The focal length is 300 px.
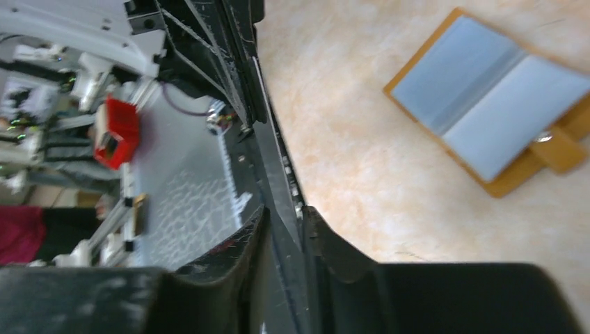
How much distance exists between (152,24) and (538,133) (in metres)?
0.27

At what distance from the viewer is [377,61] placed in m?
0.35

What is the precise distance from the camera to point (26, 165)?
8.214 ft

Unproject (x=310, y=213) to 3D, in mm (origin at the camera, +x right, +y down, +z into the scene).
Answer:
(7, 19, 129)

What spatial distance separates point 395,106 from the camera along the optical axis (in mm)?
320

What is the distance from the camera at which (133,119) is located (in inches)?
32.70

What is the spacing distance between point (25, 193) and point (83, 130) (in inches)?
34.75

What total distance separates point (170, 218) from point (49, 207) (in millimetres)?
1731

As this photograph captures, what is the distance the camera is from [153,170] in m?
0.72

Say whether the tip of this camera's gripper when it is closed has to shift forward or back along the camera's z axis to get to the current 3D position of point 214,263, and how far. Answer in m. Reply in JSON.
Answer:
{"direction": "back", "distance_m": 0.071}

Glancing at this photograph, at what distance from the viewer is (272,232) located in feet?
1.34

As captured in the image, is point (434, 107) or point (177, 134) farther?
point (177, 134)

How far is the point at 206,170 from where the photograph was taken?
1.815ft

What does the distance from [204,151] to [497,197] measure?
47.5cm

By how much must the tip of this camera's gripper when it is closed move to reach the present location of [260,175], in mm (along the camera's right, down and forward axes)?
(-47, -11, 298)

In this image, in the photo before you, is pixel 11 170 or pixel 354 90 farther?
pixel 11 170

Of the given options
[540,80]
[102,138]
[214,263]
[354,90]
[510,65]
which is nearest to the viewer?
[214,263]

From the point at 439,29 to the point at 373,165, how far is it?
149 mm

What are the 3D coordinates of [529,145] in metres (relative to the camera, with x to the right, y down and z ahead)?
(0.172, -0.017, 0.218)

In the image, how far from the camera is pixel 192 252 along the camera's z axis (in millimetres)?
535

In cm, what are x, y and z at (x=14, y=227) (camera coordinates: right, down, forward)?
(-150.8, 31.2, 159.7)

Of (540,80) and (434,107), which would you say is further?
(434,107)

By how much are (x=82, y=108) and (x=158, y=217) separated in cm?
90.2

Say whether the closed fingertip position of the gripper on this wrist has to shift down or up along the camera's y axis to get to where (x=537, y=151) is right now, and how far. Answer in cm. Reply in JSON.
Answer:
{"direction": "up", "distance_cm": 3.3}

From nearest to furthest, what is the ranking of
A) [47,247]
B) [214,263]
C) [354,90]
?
[214,263], [354,90], [47,247]

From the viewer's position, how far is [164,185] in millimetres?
663

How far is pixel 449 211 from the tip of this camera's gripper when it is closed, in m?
0.18
